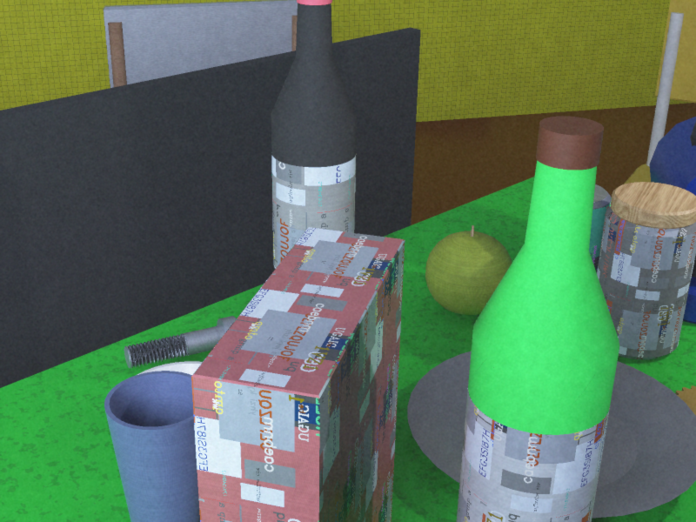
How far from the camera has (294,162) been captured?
0.83 m

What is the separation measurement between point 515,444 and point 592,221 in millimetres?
401

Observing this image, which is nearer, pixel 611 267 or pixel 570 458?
pixel 570 458

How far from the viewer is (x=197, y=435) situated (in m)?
0.42

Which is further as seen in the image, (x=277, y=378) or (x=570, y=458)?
(x=570, y=458)

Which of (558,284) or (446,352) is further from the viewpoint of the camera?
(446,352)

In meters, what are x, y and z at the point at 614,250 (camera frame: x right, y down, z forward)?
(0.226, -0.008, 0.814)

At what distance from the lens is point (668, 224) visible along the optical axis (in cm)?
78.4

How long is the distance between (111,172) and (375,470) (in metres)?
0.63

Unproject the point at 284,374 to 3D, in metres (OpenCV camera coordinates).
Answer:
(-0.027, 0.048, 0.411)

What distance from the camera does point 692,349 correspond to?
2.826 ft

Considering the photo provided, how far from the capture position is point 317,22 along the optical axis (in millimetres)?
803

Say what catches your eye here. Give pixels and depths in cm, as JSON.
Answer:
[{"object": "cup", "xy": [156, 450], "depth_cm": 57.6}, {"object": "bottle", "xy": [543, 353], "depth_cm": 47.3}, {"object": "bolt", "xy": [177, 344], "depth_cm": 81.2}, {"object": "jar", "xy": [647, 265], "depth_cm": 79.9}]

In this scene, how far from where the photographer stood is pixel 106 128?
3.420ft

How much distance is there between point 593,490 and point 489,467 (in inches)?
2.44

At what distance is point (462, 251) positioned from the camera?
34.38 inches

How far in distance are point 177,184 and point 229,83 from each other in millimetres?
134

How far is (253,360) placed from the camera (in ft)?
1.38
